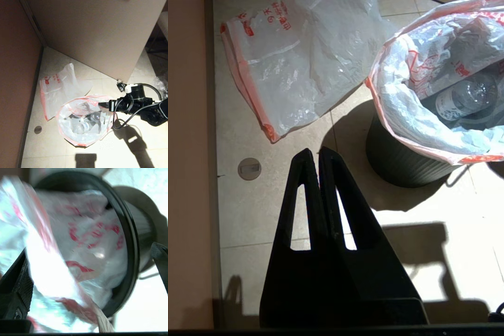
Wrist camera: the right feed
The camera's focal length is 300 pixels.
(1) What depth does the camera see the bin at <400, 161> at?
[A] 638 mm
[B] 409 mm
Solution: A
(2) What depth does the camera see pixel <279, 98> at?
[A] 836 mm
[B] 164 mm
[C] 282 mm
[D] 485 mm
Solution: A
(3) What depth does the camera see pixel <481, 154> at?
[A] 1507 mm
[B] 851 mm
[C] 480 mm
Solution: C
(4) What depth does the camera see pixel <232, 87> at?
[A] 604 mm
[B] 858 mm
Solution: B
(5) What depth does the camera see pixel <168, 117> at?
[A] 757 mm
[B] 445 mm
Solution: B
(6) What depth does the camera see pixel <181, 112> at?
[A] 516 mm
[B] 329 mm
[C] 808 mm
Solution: A
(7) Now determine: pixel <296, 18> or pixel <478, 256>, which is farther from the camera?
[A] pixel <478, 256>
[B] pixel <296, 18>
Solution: B
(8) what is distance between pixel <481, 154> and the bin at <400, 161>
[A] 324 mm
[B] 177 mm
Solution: B
